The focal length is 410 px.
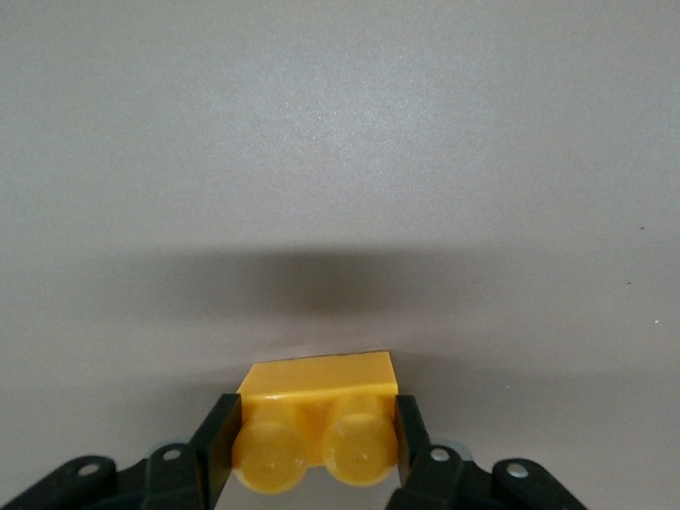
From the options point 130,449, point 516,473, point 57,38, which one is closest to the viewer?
point 516,473

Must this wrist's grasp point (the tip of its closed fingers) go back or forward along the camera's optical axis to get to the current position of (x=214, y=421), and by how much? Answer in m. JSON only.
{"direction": "back", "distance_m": 0.029}

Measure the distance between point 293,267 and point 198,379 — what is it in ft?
0.228

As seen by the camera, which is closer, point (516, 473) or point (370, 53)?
point (516, 473)

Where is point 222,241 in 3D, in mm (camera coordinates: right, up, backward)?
(-53, 8, -180)

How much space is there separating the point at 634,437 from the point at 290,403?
0.172 m

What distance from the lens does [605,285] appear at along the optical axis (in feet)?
0.616

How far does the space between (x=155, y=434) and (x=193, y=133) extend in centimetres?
14.0

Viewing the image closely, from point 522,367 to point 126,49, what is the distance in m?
0.222

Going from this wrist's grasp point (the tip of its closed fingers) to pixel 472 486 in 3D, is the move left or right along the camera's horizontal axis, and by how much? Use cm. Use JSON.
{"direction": "right", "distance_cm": 4.4}

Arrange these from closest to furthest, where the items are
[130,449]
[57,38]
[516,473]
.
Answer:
[516,473]
[57,38]
[130,449]

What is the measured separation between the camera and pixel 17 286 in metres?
0.181

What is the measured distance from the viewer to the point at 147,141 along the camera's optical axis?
17.3cm

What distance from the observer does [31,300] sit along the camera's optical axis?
0.597ft

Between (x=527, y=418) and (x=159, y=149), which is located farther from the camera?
(x=527, y=418)

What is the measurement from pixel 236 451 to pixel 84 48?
0.169 meters

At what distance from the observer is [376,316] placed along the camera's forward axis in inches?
7.38

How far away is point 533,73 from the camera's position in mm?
173

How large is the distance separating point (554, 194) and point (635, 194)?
37mm

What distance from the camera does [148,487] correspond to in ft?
0.316

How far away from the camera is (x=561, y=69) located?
0.173 m

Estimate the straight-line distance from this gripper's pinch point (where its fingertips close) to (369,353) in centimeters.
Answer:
3.9

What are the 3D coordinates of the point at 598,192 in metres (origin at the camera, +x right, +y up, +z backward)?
(0.113, 0.030, -0.181)

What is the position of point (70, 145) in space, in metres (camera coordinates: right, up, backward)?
(-0.115, 0.048, -0.173)

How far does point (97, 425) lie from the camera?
0.629 ft

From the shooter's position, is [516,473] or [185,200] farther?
[185,200]

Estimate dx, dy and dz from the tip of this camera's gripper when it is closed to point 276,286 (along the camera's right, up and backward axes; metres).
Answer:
(-0.019, 0.050, -0.020)
